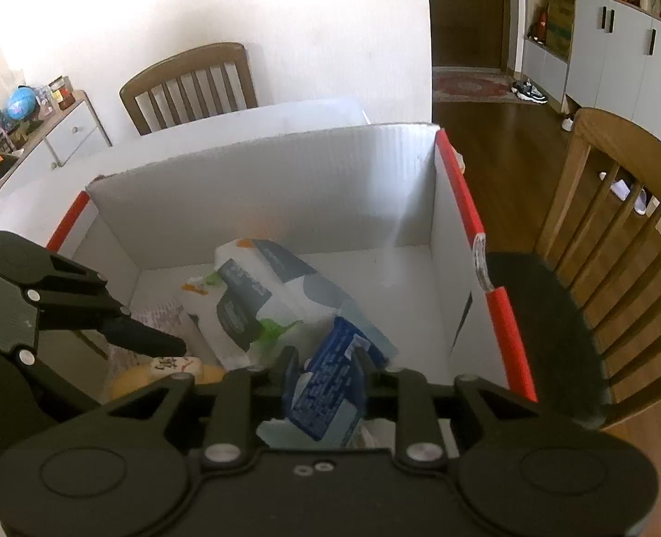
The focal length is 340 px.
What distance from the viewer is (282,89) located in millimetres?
1075

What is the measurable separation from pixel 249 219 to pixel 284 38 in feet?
3.234

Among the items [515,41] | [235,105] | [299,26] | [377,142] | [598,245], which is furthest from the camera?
[515,41]

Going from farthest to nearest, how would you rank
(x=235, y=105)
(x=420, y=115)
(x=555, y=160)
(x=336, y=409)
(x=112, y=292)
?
1. (x=555, y=160)
2. (x=420, y=115)
3. (x=235, y=105)
4. (x=112, y=292)
5. (x=336, y=409)

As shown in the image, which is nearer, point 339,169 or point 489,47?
point 339,169

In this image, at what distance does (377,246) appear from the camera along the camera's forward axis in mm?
276

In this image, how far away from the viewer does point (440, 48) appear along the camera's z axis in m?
2.175

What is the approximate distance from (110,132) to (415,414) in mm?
1516

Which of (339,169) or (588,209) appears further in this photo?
(588,209)

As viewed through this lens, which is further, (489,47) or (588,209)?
(489,47)

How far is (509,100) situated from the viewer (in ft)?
6.434

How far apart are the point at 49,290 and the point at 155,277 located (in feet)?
0.530

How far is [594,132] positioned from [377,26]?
80.3cm

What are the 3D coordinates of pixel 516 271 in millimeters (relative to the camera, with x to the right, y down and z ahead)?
(373, 5, 613)

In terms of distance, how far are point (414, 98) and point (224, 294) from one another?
1.163 m

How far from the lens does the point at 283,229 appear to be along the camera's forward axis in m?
0.264

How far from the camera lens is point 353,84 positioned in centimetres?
107.3

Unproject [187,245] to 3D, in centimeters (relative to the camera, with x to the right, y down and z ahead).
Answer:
(-12.3, -2.0, 27.7)

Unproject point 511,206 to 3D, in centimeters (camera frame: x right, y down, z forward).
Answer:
(79.6, -27.4, 134.5)

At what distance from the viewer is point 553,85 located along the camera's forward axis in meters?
1.780

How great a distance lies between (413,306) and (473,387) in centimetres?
16.1

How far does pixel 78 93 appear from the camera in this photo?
3.080 feet

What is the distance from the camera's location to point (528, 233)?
1241 millimetres
